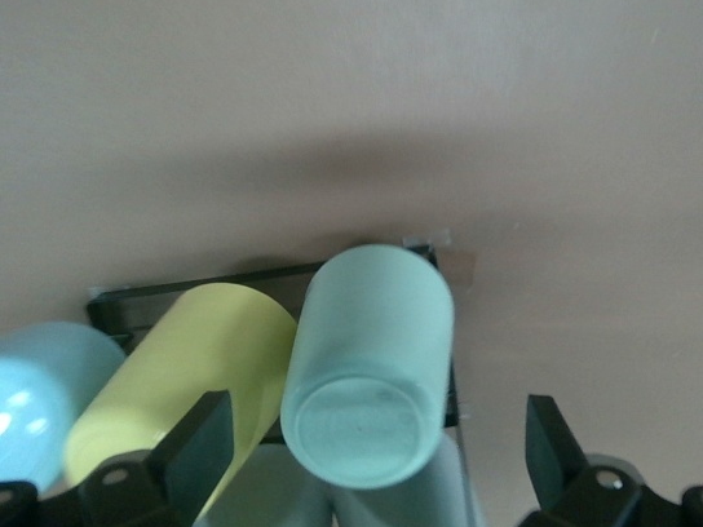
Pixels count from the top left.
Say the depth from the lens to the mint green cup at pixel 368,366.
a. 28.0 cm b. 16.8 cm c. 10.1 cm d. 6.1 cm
b
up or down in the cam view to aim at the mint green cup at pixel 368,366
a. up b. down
a
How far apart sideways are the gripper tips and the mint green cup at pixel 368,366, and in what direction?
Left by 0.5 cm.
